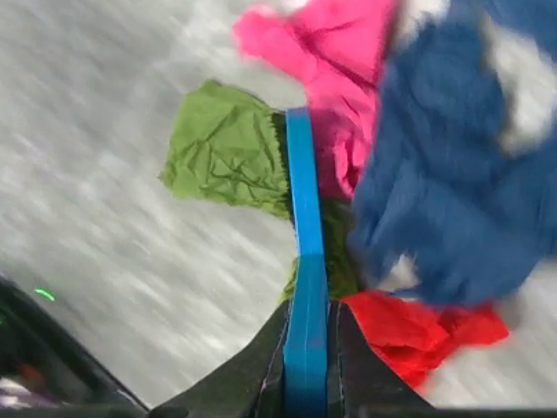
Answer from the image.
Taking depth into account, the spot at pixel 268,64 and the spot at pixel 407,286 are 0.108 metres apart.
The nearer to the camera, of the spot at pixel 370,200 and the spot at pixel 257,192, is the spot at pixel 370,200.
The spot at pixel 268,64 is at a depth of 0.231 metres.
As the crow flies, the spot at pixel 315,116 to the spot at pixel 359,166 is 0.026 metres.
Along the camera's viewing axis, the spot at pixel 315,116 is 0.213 metres out.
